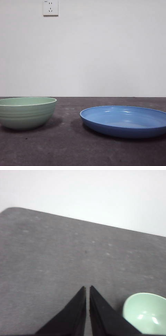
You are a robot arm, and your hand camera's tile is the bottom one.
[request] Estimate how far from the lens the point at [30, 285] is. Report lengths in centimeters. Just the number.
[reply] 34.9
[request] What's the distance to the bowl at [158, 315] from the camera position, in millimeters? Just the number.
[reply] 317
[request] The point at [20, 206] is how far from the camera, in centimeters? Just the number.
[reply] 71.4
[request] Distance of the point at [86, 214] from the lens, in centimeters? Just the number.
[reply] 73.1
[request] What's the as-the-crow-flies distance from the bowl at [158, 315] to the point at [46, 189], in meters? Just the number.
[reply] 0.615
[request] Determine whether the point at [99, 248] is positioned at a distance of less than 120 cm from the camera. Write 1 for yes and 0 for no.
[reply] 1
